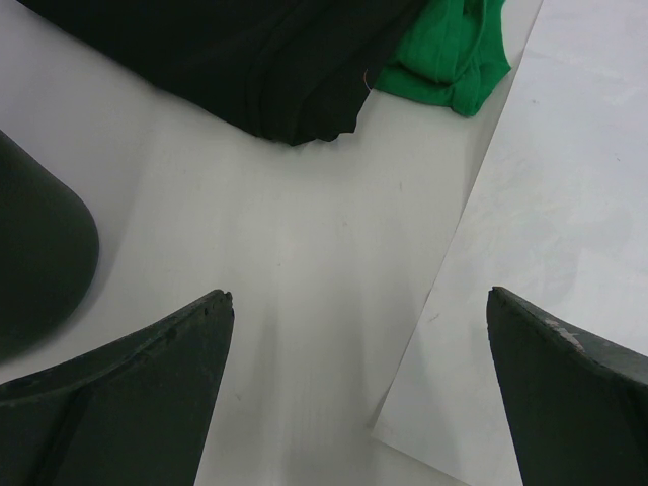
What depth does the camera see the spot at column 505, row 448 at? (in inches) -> 6.7 inches
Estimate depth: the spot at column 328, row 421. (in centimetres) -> 18.0 centimetres
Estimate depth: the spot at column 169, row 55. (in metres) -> 0.250 metres
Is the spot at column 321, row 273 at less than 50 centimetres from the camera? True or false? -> true
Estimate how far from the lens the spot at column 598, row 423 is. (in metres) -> 0.074 metres
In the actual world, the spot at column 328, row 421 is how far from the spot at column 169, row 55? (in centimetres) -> 21.0 centimetres
